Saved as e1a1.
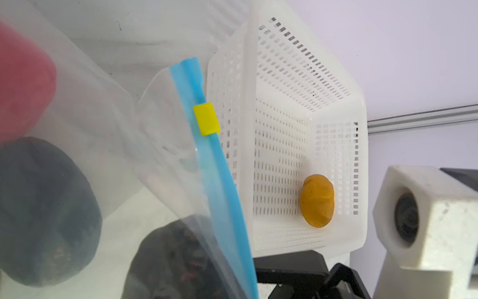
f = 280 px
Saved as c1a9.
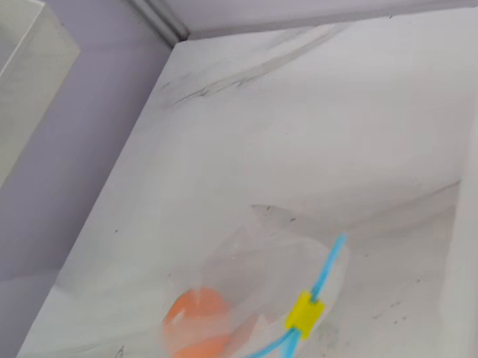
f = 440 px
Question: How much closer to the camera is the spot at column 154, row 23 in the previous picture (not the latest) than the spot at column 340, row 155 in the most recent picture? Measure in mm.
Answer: 100

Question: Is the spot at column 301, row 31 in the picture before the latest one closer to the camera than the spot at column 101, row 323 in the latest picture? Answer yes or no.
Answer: Yes.

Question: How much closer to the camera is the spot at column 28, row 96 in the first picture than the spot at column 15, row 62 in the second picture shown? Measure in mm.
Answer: 247

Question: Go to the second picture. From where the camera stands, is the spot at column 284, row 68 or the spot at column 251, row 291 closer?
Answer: spot at column 251, row 291

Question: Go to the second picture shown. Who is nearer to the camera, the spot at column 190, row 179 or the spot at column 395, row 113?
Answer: spot at column 395, row 113

